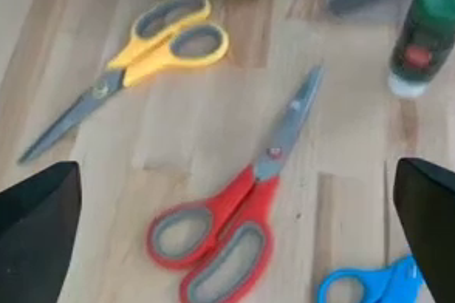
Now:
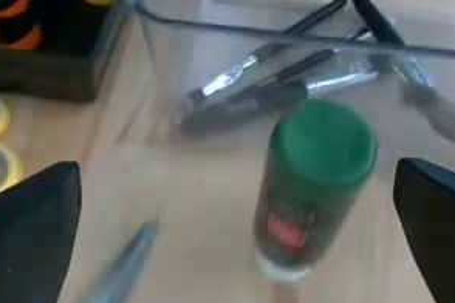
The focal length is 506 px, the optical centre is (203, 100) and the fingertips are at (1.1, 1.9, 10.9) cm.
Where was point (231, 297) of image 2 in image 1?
[372, 109]
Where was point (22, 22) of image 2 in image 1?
out of view
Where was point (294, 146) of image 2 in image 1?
out of view
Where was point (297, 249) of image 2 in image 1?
[425, 65]
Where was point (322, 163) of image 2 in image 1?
[449, 8]
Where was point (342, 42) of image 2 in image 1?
out of view
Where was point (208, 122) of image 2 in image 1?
[350, 2]
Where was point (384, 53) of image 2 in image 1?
out of view
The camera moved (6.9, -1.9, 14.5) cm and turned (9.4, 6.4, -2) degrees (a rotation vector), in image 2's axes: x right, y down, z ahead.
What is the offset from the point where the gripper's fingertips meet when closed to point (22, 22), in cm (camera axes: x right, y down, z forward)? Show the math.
Same point in image 1: out of view, so can't triangulate
Depth ~ 29.2 cm
Right of the camera = (x - centre x) * depth / focal length = (22 - 203) * 29.2 / 506 = -10.4 cm
Down from the camera = (y - centre y) * depth / focal length = (22 - 100) * 29.2 / 506 = -4.5 cm
From the fingertips = (right, down, depth) - fingertips = (-10.4, -4.5, 29.2) - (1.1, 1.9, 10.9) = (-11.5, -6.4, 18.3) cm
Between the fingers? no
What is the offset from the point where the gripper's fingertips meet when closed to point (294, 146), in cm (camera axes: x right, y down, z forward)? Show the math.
Same point in image 1: out of view, so can't triangulate
Depth ~ 15.6 cm
Right of the camera = (x - centre x) * depth / focal length = (294 - 203) * 15.6 / 506 = 2.8 cm
Down from the camera = (y - centre y) * depth / focal length = (146 - 100) * 15.6 / 506 = 1.4 cm
From the fingertips = (right, down, depth) - fingertips = (2.8, 1.4, 15.6) - (1.1, 1.9, 10.9) = (1.7, -0.5, 4.7) cm
Between the fingers? no
